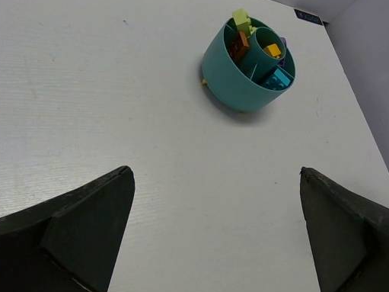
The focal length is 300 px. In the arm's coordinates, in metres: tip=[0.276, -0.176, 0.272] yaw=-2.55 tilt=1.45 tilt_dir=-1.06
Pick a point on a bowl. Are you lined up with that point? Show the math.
Bowl: pixel (226, 68)
Going straight down, the gripper lands at: (100, 253)
Offset right in the image ≈ 0.112 m
Offset up in the image ≈ 0.271 m
Image right, in the arm's axes = (cos(yaw), sin(yaw)) = (cos(-2.55), sin(-2.55)) = (-0.830, -0.558)
Image up, in the arm's axes = (-sin(yaw), cos(yaw)) = (0.558, -0.830)
Move = offset right × image right + offset up × image up = 0.112 × (-0.830, -0.558) + 0.271 × (0.558, -0.830) = (0.058, -0.287) m
Target = tip + move = (0.276, -0.176) + (0.058, -0.287) = (0.334, -0.463) m
Distance to move = √(0.058² + (-0.287)²) = 0.293 m
Lined up (within 0.02 m)? 0.293 ≥ 0.02, so no
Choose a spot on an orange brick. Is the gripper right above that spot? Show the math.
Orange brick: pixel (239, 45)
Going straight down, the gripper lands at: (100, 253)
Offset right in the image ≈ 0.122 m
Offset up in the image ≈ 0.307 m
Image right, in the arm's axes = (cos(yaw), sin(yaw)) = (cos(-2.55), sin(-2.55)) = (-0.830, -0.558)
Image up, in the arm's axes = (-sin(yaw), cos(yaw)) = (0.558, -0.830)
Move = offset right × image right + offset up × image up = 0.122 × (-0.830, -0.558) + 0.307 × (0.558, -0.830) = (0.070, -0.323) m
Target = tip + move = (0.276, -0.176) + (0.070, -0.323) = (0.346, -0.499) m
Distance to move = √(0.070² + (-0.323)²) = 0.330 m
Lined up (within 0.02 m)? 0.330 ≥ 0.02, so no
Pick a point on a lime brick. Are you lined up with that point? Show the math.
Lime brick: pixel (241, 22)
Going straight down, the gripper lands at: (100, 253)
Offset right in the image ≈ 0.112 m
Offset up in the image ≈ 0.334 m
Image right, in the arm's axes = (cos(yaw), sin(yaw)) = (cos(-2.55), sin(-2.55)) = (-0.830, -0.558)
Image up, in the arm's axes = (-sin(yaw), cos(yaw)) = (0.558, -0.830)
Move = offset right × image right + offset up × image up = 0.112 × (-0.830, -0.558) + 0.334 × (0.558, -0.830) = (0.093, -0.340) m
Target = tip + move = (0.276, -0.176) + (0.093, -0.340) = (0.369, -0.516) m
Distance to move = √(0.093² + (-0.340)²) = 0.352 m
Lined up (within 0.02 m)? 0.352 ≥ 0.02, so no
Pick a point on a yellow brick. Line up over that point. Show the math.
Yellow brick: pixel (271, 50)
Going straight down, the gripper lands at: (100, 253)
Offset right in the image ≈ 0.171 m
Offset up in the image ≈ 0.305 m
Image right, in the arm's axes = (cos(yaw), sin(yaw)) = (cos(-2.55), sin(-2.55)) = (-0.830, -0.558)
Image up, in the arm's axes = (-sin(yaw), cos(yaw)) = (0.558, -0.830)
Move = offset right × image right + offset up × image up = 0.171 × (-0.830, -0.558) + 0.305 × (0.558, -0.830) = (0.028, -0.349) m
Target = tip + move = (0.276, -0.176) + (0.028, -0.349) = (0.304, -0.525) m
Distance to move = √(0.028² + (-0.349)²) = 0.350 m
Lined up before the move (within 0.02 m)? 0.350 ≥ 0.02, so no
